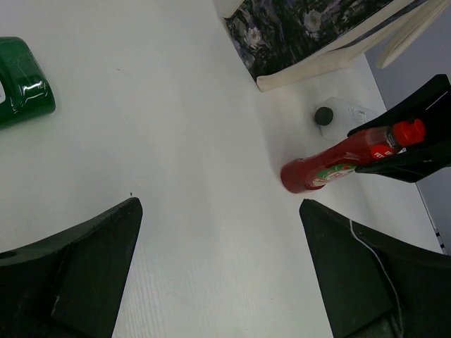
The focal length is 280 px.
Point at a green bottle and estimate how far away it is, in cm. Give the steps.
Position in the image: (27, 98)
Opposite edges: (27, 46), (27, 118)
Span in the image = 118 - 46 = 72 px
Actual span: about 7.3 cm
Distance from the camera = focal length * actual span / span in the image = 280 * 7.3 / 72 = 28.4 cm
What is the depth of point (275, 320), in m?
0.369
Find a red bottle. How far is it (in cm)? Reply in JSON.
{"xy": [371, 144], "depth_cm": 34.7}
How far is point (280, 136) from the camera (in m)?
0.491
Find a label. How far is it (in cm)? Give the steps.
Position in the image: (340, 170)
Opposite edges: (313, 181), (353, 164)
Span in the image = sqrt((353 - 313)^2 + (181 - 164)^2) = 43 px
Actual span: about 6.5 cm
Distance from the camera = focal length * actual span / span in the image = 280 * 6.5 / 43 = 42.3 cm
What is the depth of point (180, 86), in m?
0.414
